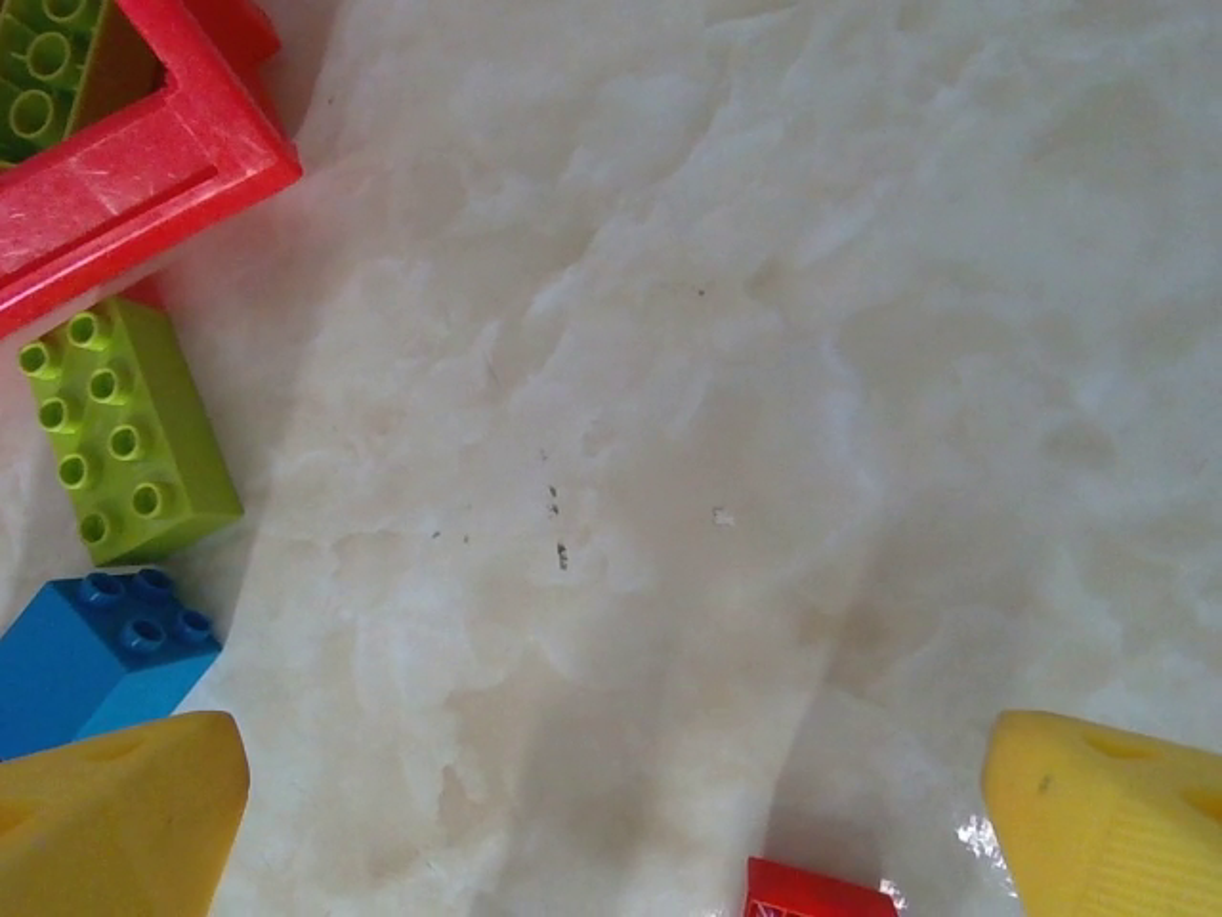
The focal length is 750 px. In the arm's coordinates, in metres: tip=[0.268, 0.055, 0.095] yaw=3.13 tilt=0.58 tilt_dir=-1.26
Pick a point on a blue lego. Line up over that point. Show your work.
Blue lego: at (104, 654)
Where the gripper would land: (688, 648)
Gap right in the picture: about -0.130 m
Gap up in the picture: about 0.000 m
Picture right, in the arm's axes = (cos(yaw), sin(yaw)) = (cos(3.13), sin(3.13)) = (-1.000, 0.012)
Picture up, in the arm's axes = (-sin(yaw), cos(yaw)) = (-0.012, -1.000)
Move = gap right * picture right + gap up * picture up = -0.130 * (-1.000, 0.012) + 0.000 * (-0.012, -1.000) = (0.130, -0.002) m
Goal = tip + move = (0.268, 0.055) + (0.130, -0.002) = (0.398, 0.053) m
Length of the move = sqrt(0.130^2 + (-0.002)^2) = 0.130 m
Lined up before the move (within 0.02 m)? 0.130 >= 0.02, so no
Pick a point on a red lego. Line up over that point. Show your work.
Red lego: at (193, 153)
Where the gripper would land: (688, 648)
Gap right in the picture: about -0.107 m
Gap up in the picture: about 0.115 m
Picture right, in the arm's axes = (cos(yaw), sin(yaw)) = (cos(3.13), sin(3.13)) = (-1.000, 0.012)
Picture up, in the arm's axes = (-sin(yaw), cos(yaw)) = (-0.012, -1.000)
Move = gap right * picture right + gap up * picture up = -0.107 * (-1.000, 0.012) + 0.115 * (-0.012, -1.000) = (0.106, -0.116) m
Goal = tip + move = (0.268, 0.055) + (0.106, -0.116) = (0.374, -0.061) m
Length of the move = sqrt(0.106^2 + (-0.116)^2) = 0.157 m
Lined up before the move (within 0.02 m)? 0.157 >= 0.02, so no
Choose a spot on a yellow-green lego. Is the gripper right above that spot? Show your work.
Yellow-green lego: at (146, 482)
Where the gripper would land: (688, 648)
Gap right in the picture: about -0.128 m
Gap up in the picture: about 0.041 m
Picture right, in the arm's axes = (cos(yaw), sin(yaw)) = (cos(3.13), sin(3.13)) = (-1.000, 0.012)
Picture up, in the arm's axes = (-sin(yaw), cos(yaw)) = (-0.012, -1.000)
Move = gap right * picture right + gap up * picture up = -0.128 * (-1.000, 0.012) + 0.041 * (-0.012, -1.000) = (0.128, -0.043) m
Goal = tip + move = (0.268, 0.055) + (0.128, -0.043) = (0.396, 0.012) m
Length of the move = sqrt(0.128^2 + (-0.043)^2) = 0.135 m
Lined up (within 0.02 m)? 0.135 >= 0.02, so no
